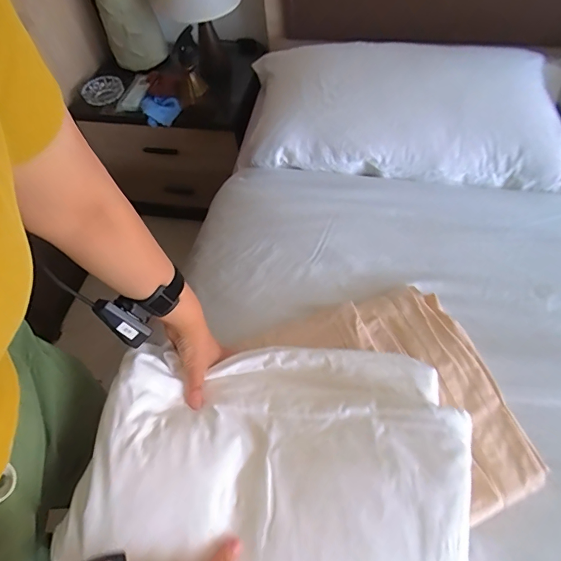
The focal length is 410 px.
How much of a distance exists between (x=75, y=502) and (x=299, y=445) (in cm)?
25.4

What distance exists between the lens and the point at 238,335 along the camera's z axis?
2.232ft

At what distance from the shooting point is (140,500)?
459 millimetres

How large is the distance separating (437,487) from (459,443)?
2.16 inches

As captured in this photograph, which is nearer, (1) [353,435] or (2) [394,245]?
(1) [353,435]

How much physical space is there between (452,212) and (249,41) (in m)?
0.96

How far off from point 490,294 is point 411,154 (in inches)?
13.18

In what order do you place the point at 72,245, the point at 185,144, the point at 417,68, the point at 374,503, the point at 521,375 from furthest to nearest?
1. the point at 185,144
2. the point at 417,68
3. the point at 521,375
4. the point at 374,503
5. the point at 72,245

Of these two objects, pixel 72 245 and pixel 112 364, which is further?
pixel 112 364

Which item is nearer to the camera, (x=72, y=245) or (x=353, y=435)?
(x=72, y=245)

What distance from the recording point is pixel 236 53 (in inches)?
54.84

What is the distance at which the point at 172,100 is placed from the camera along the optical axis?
1.19 m

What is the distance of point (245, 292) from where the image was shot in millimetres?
754

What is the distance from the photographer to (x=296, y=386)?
0.55m

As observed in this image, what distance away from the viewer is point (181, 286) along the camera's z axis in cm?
51.5

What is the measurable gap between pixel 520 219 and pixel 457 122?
0.766 feet

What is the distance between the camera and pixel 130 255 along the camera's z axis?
451 mm

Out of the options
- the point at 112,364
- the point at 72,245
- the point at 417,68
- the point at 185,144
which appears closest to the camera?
the point at 72,245

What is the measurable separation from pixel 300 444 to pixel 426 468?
14.8cm

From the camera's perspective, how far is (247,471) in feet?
1.61

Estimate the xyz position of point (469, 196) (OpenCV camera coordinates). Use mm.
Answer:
(396, -177, 842)

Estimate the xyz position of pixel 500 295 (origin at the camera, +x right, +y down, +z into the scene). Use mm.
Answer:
(389, 26, 712)

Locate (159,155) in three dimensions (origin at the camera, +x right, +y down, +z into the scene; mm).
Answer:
(-390, -406, 1323)
